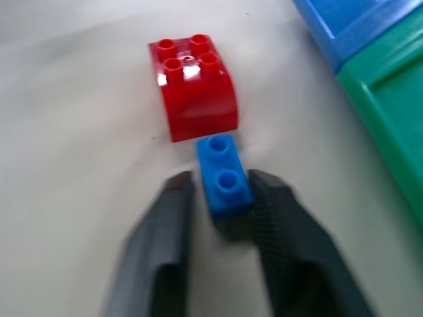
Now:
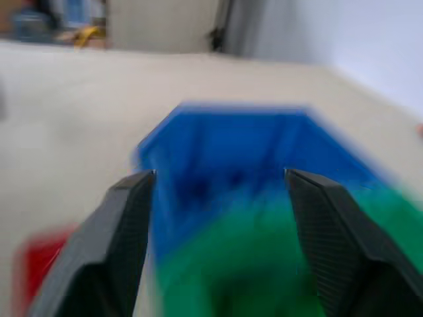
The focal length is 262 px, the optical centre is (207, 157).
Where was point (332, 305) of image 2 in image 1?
on the gripper
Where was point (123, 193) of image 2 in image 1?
on the gripper
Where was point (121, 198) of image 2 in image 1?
on the gripper
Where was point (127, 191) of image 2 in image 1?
on the gripper
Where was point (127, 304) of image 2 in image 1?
on the gripper
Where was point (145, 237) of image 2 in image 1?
on the gripper
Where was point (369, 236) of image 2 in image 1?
on the gripper
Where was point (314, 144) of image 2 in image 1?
out of view
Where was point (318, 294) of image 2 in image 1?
on the gripper
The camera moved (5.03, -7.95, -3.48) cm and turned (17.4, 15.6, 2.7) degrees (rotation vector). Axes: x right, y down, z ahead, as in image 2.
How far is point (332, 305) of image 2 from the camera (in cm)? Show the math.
Match in image 1: it moves with the camera, so can't triangulate
Depth ≈ 6.7 cm
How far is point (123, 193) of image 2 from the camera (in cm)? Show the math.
Match in image 1: it moves with the camera, so can't triangulate
Depth ≈ 7.5 cm
